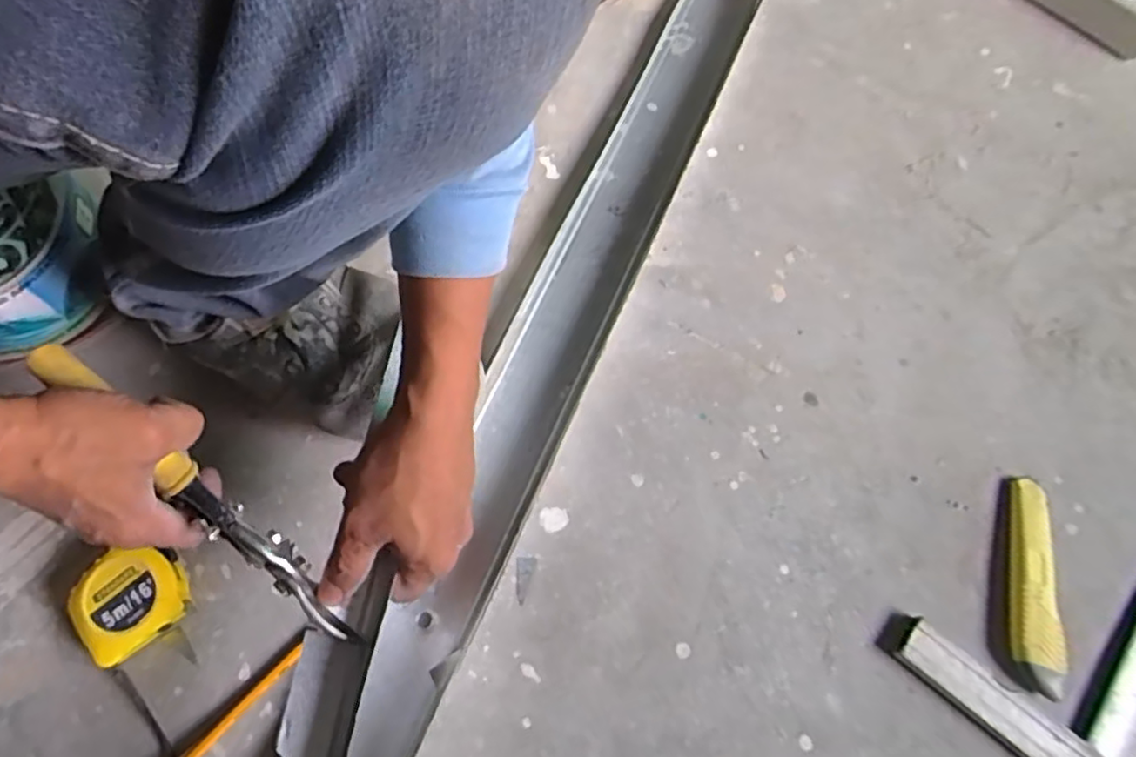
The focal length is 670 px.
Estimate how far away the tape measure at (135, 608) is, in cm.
46.7
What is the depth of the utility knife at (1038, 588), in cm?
49.6
